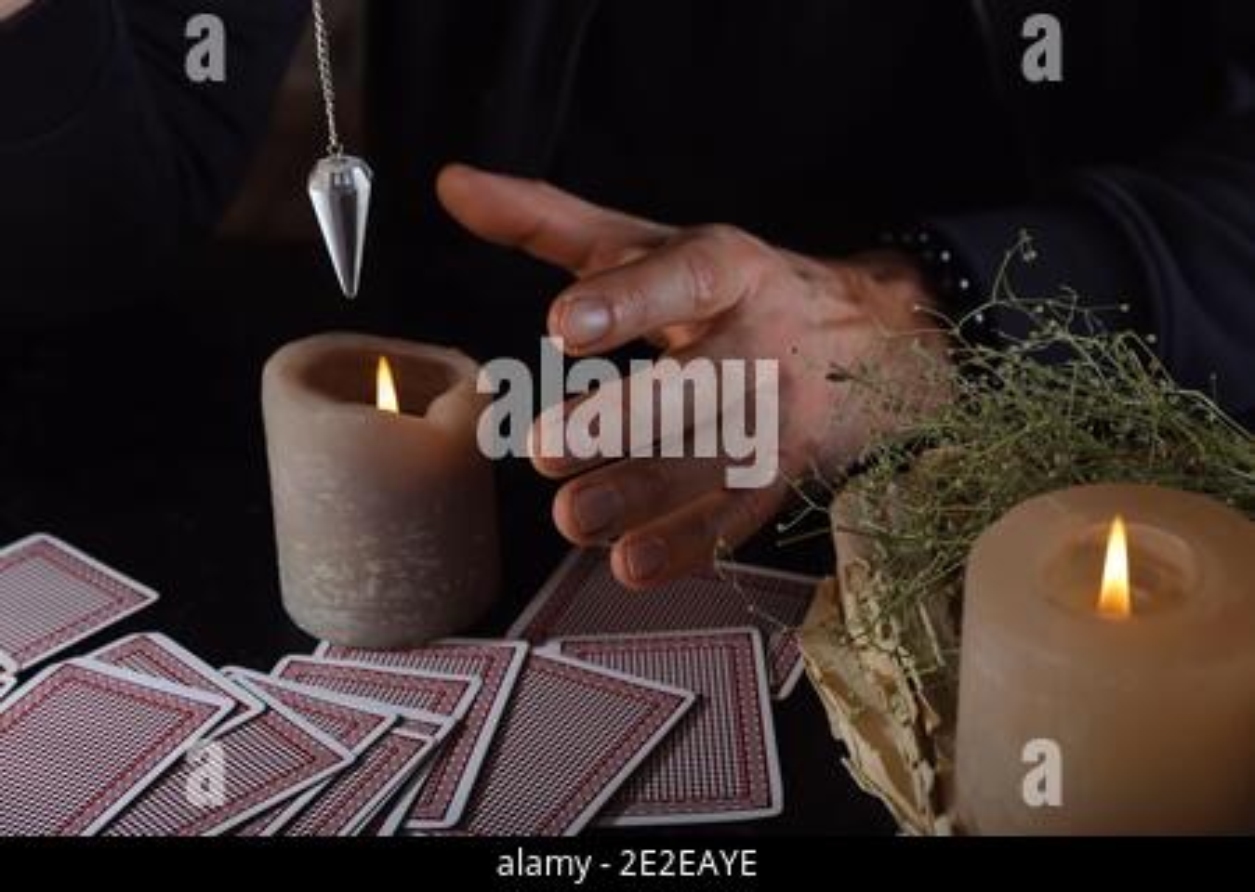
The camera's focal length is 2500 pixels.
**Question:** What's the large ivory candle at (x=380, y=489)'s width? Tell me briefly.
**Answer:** Roughly 6 centimeters.

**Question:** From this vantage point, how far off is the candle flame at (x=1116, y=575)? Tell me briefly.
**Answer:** Depth: 58 centimeters.

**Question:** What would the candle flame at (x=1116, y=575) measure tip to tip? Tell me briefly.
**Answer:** It's 2 centimeters long.

